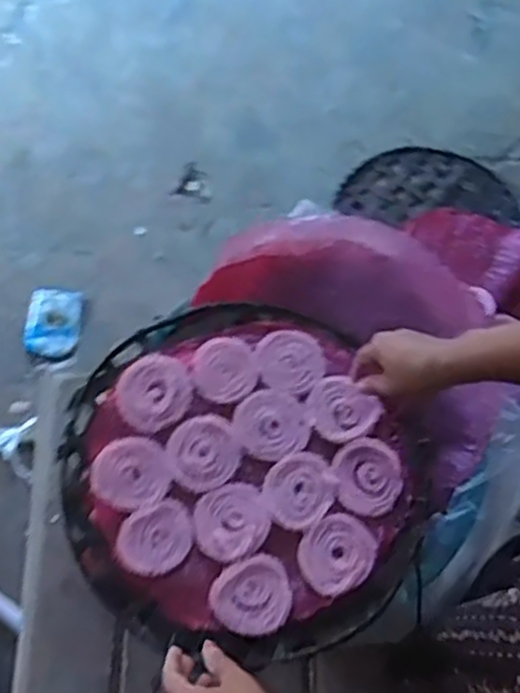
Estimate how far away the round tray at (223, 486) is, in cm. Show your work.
Edge pixels: (60, 486), (430, 486)
True size ≈ 41.2 cm
Size in pixels = 430 - 60 = 370 px
Focal length ≈ 730 px
Distance from the camera = focal length × true size / size in pixels = 730 × 41.2 / 370 = 81.3 cm
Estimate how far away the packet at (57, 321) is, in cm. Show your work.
Edge pixels: (53, 288), (53, 362)
True size ≈ 14.8 cm
Size in pixels = 362 - 288 = 74 px
Distance from the camera = focal length × true size / size in pixels = 730 × 14.8 / 74 = 146.0 cm
